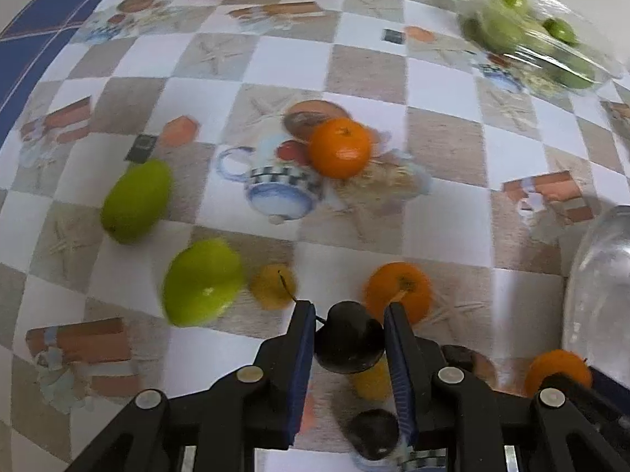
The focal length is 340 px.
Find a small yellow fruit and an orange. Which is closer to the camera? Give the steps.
Small yellow fruit: at (267, 287), depth: about 17.0 cm
Orange: at (340, 142), depth: about 19.6 cm
Depths: 17.0 < 19.6
Closer: small yellow fruit
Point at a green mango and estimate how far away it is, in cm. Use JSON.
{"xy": [135, 202], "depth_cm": 16.7}
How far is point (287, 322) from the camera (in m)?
0.183
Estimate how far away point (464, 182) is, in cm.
23.4
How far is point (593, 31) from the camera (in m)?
0.298
